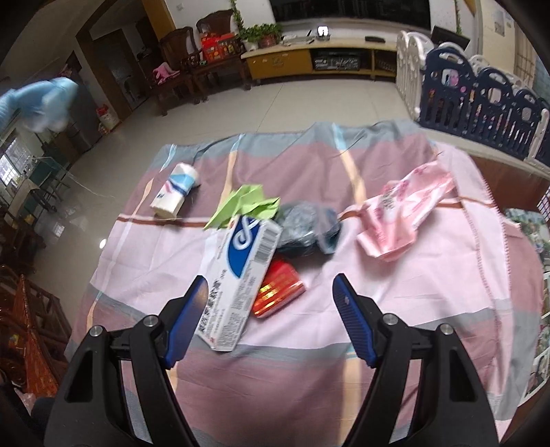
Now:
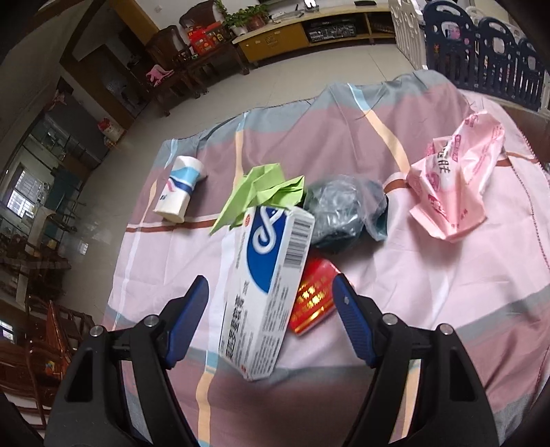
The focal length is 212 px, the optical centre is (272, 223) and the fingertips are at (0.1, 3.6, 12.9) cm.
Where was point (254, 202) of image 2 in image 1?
[239, 212]
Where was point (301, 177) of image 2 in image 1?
[277, 199]
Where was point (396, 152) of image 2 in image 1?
[357, 189]
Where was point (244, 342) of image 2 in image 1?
[215, 317]
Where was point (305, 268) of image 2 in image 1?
[270, 265]
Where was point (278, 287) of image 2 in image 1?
[247, 276]
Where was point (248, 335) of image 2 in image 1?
[220, 311]
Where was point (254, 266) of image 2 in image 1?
[232, 258]
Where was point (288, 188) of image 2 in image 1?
[266, 206]
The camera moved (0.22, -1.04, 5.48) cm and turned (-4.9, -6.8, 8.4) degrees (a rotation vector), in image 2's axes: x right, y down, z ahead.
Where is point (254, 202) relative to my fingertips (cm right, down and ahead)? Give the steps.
In image 1: (239, 212)
Lens distortion: small
With the camera's turn undone = (239, 212) rotated by (4.9, 6.8, -8.4) degrees = (262, 197)
Shift in x = 262 - 254 = 8 px, too small to triangulate
Estimated depth ~ 16.4 cm
Right of the camera = (x - centre x) * depth / focal length = (254 - 272) * 16.4 / 212 = -1.4 cm
Down from the camera = (y - centre y) * depth / focal length = (202 - 223) * 16.4 / 212 = -1.6 cm
From the fingertips = (right, down, depth) - fingertips = (-1.4, -1.6, 16.4) - (0.1, 3.6, 12.9) = (-1.5, -5.2, 3.5) cm
Between the fingers? no
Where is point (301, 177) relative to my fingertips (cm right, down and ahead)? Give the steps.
In image 1: (277, 199)
Lens distortion: small
With the camera's turn undone = (277, 199) rotated by (4.9, 6.8, -8.4) degrees = (298, 178)
Shift in x = 298 - 301 = -3 px, too small to triangulate
Estimated depth ~ 18.2 cm
Right of the camera = (x - centre x) * depth / focal length = (301 - 272) * 18.2 / 212 = 2.5 cm
Down from the camera = (y - centre y) * depth / focal length = (177 - 223) * 18.2 / 212 = -3.9 cm
From the fingertips = (right, down, depth) - fingertips = (2.5, -3.9, 18.2) - (0.1, 3.6, 12.9) = (2.4, -7.5, 5.3) cm
Between the fingers? no
